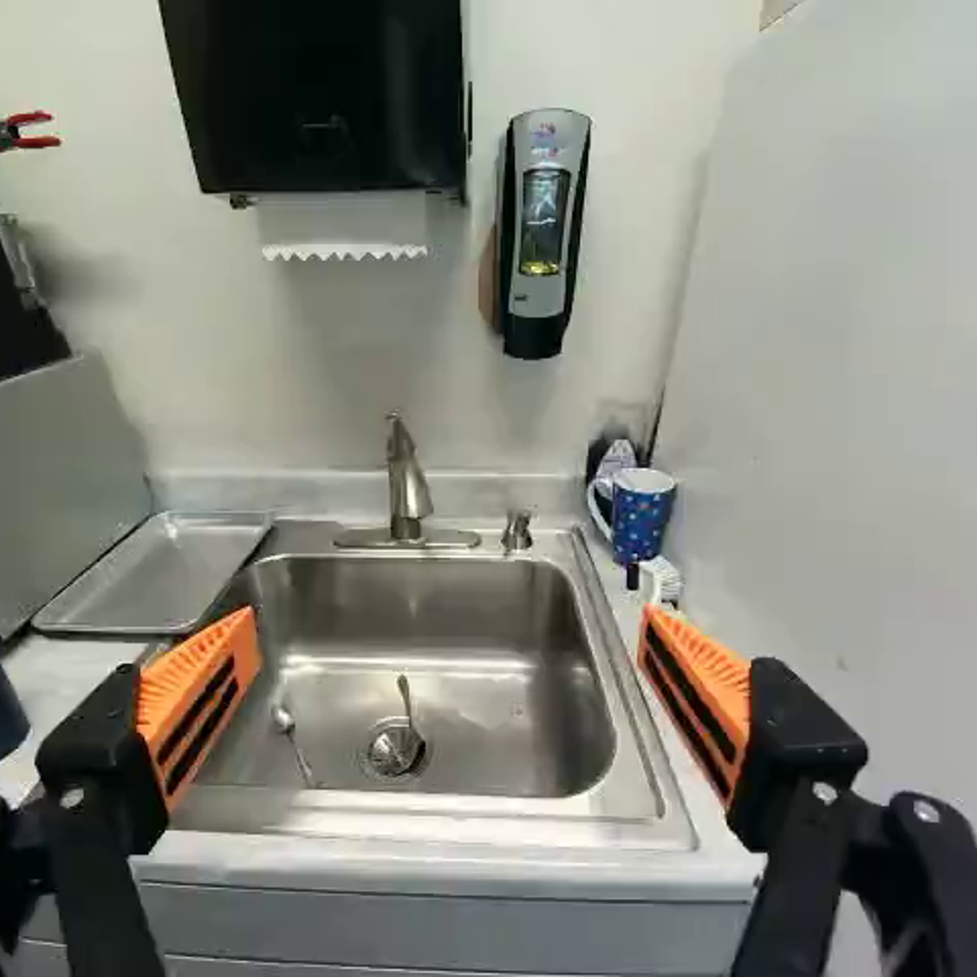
Should I tell a person facing the camera to turn to their left from the faucet to find the patterned blue mug?
yes
Suppose two copies of the shallow metal tray near column 155, row 585 slid sideways at the same speed in opposite directions. Which way, right or left, is the one that exits the photo first going?
left
After rotating the image a quarter turn to the left, would the faucet sit below or above the patterned blue mug?
below
If the image were mistakenly rotated a full 360 degrees, which side of centre would the shallow metal tray near column 155, row 585 land on, right or left?
left
